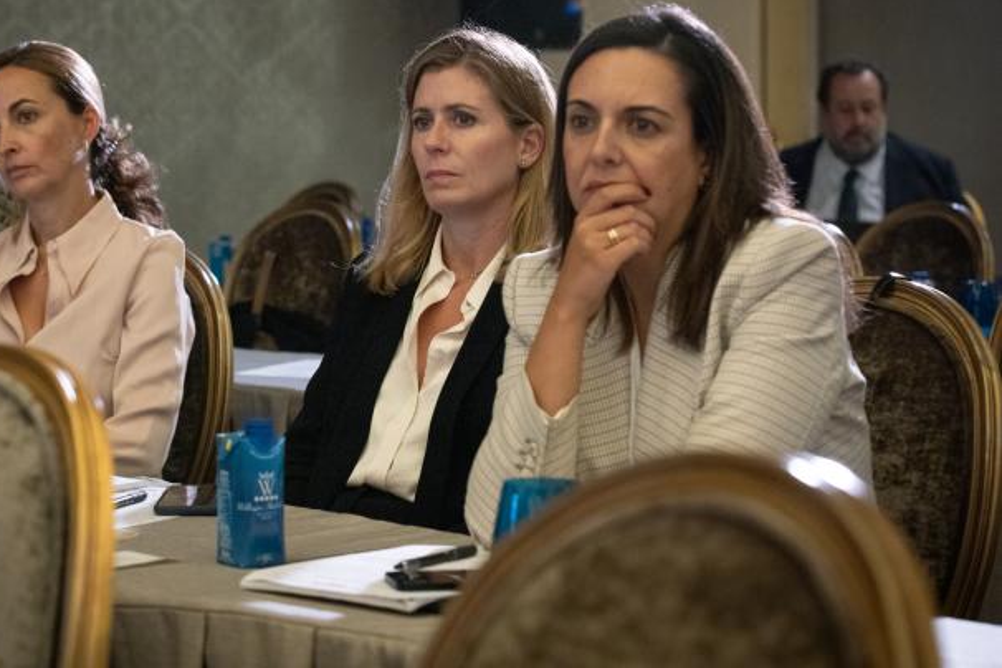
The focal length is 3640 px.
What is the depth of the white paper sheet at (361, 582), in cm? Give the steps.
Opposite edges: (245, 575), (452, 549)
Physical size across the line of sight ≈ 21.2 cm
Size in pixels = √((452 - 245)² + (575 - 549)²) = 209 px
Distance from the camera = focal length · physical size / size in pixels = 3640 · 21.2 / 209 = 369.2 cm
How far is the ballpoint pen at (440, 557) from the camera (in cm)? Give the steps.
Opposite edges: (393, 567), (477, 549)
Physical size across the line of sight ≈ 8.9 cm
Size in pixels = √((477 - 393)² + (567 - 549)²) = 86 px
Distance from the camera = focal length · physical size / size in pixels = 3640 · 8.9 / 86 = 376.7 cm
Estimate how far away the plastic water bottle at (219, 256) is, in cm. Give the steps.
Opposite edges: (228, 234), (218, 284)
Physical size across the line of sight ≈ 16.4 cm
Size in pixels = √((228 - 218)² + (284 - 234)²) = 51 px
Distance from the camera = focal length · physical size / size in pixels = 3640 · 16.4 / 51 = 1170.5 cm
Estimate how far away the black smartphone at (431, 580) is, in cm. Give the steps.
Opposite edges: (385, 579), (465, 579)
Physical size across the line of sight ≈ 7.9 cm
Size in pixels = 465 - 385 = 80 px
Distance from the camera = focal length · physical size / size in pixels = 3640 · 7.9 / 80 = 359.4 cm
